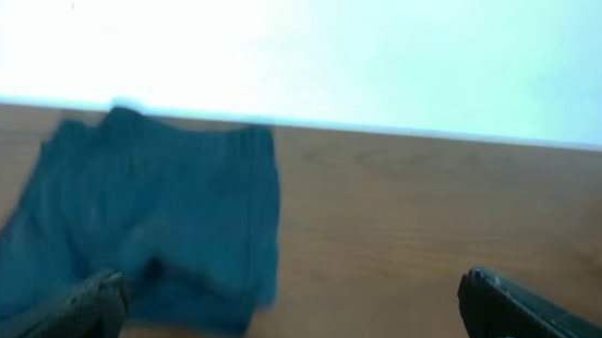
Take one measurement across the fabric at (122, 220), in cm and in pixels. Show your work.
Physical size ≈ 24.3 cm
Edge pixels: (10, 215), (276, 227)
Size in the image = sqrt((276 - 10)^2 + (227 - 215)^2) = 266 px
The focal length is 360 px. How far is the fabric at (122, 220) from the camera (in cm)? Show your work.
Depth = focal length * physical size / size in the image = 360 * 24.3 / 266 = 32.9 cm
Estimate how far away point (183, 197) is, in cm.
31.8
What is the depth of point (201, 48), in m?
0.580
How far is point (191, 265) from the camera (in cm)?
27.6
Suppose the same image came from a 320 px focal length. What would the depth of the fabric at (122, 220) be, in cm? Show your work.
Depth = focal length * physical size / size in the image = 320 * 24.3 / 266 = 29.2 cm
